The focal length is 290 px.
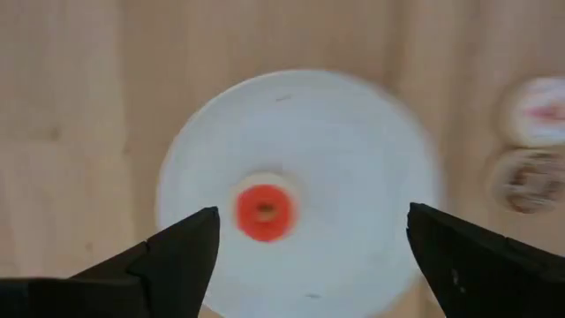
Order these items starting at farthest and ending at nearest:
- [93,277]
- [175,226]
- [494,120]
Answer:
[494,120] > [175,226] > [93,277]

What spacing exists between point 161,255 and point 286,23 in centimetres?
17.5

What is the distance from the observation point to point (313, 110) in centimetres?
19.7

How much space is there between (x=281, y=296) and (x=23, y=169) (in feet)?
0.712

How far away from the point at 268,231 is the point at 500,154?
18.8 cm

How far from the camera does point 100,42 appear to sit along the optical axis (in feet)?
0.634

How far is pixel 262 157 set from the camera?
208 mm

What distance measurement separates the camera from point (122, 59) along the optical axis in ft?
0.643

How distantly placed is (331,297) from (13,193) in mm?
257

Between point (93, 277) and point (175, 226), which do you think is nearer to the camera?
point (93, 277)

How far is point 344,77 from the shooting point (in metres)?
0.189

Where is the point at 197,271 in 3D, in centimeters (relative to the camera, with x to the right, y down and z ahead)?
(-2.6, 3.3, 8.4)

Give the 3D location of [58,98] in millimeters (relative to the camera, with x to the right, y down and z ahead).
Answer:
(-160, -45, 200)

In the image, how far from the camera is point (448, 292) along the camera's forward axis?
0.083 meters

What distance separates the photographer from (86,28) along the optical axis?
19.1 cm

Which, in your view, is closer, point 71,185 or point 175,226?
point 175,226

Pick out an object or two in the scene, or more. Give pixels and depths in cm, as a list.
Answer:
- small red donut [264, 210]: 20.2 cm

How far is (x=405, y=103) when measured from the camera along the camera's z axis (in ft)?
0.686
